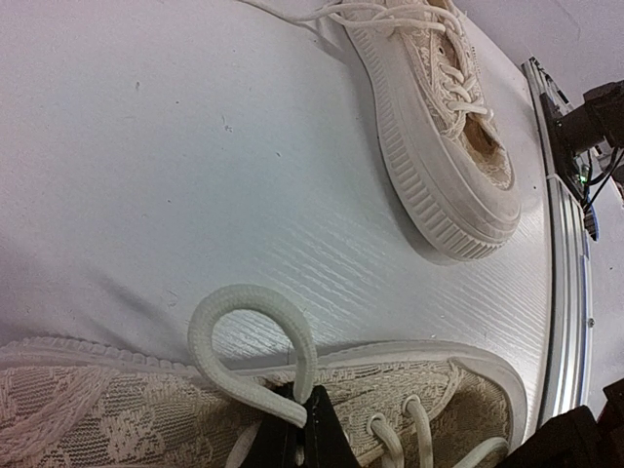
[INFO] shallower of the point at (445, 242) and the point at (316, 434): The point at (316, 434)
[INFO] dist the point at (344, 340) to the point at (31, 123): 188 millimetres
[INFO] the point at (344, 340) observed depth: 154 millimetres
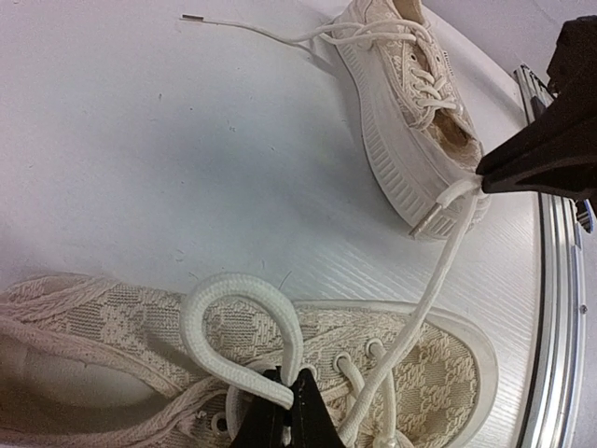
[INFO] shallower of the point at (545, 386) and the point at (132, 317): The point at (132, 317)
[INFO] dist the point at (150, 199) to the point at (158, 183): 11 millimetres
[INFO] the point at (499, 393) observed depth: 185 millimetres
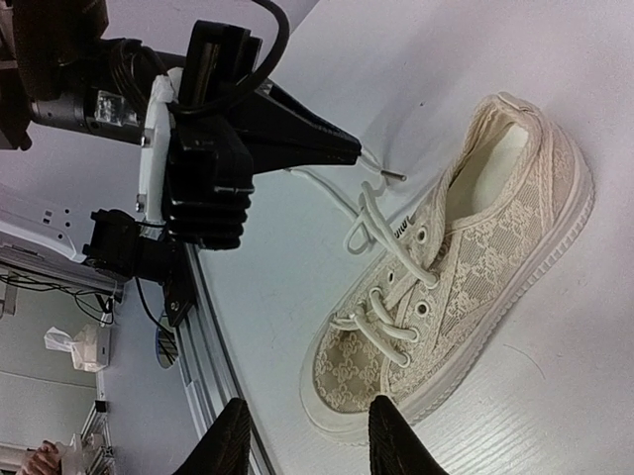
[INFO] shallower of the point at (234, 259) and the point at (380, 308): The point at (380, 308)
[INFO] dist the point at (196, 345) to the point at (234, 259): 123 millimetres
[INFO] the point at (303, 97) observed depth: 414 millimetres
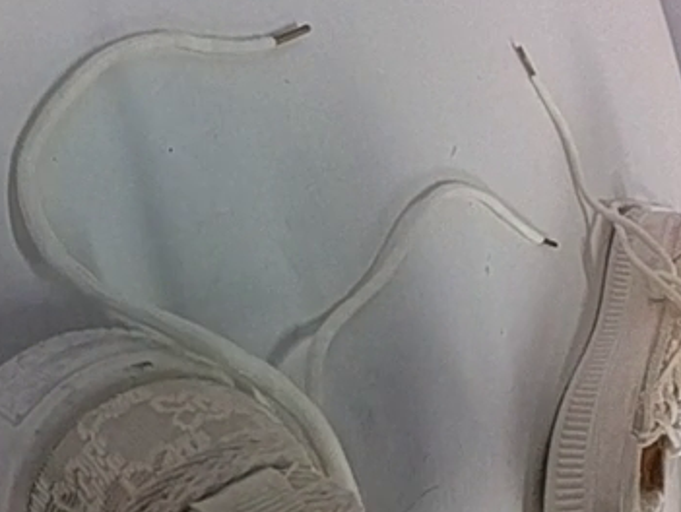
[INFO] shallower of the point at (185, 289) and the point at (53, 144): The point at (53, 144)
[INFO] dist the point at (635, 84) to the point at (35, 45): 477 millimetres
[INFO] the point at (590, 235) observed depth: 387 millimetres
